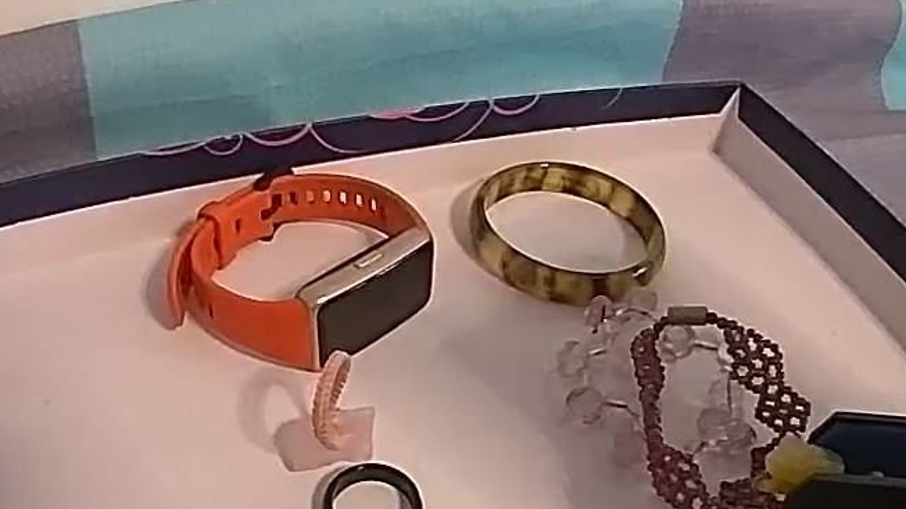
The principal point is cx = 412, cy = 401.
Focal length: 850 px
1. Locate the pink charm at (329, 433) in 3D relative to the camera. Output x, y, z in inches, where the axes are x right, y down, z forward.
-0.9, 0.6, 7.8
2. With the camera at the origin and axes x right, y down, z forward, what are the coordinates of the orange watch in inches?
-0.4, -0.8, 8.4
